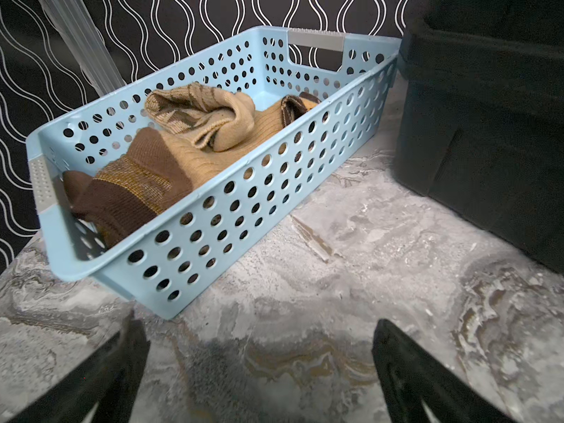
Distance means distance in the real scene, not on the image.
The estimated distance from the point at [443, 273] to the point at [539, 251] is 2.1 inches.
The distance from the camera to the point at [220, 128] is 6.2 inches.
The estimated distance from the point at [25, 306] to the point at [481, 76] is 13.5 inches.
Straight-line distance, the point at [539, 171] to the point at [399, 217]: 3.1 inches.
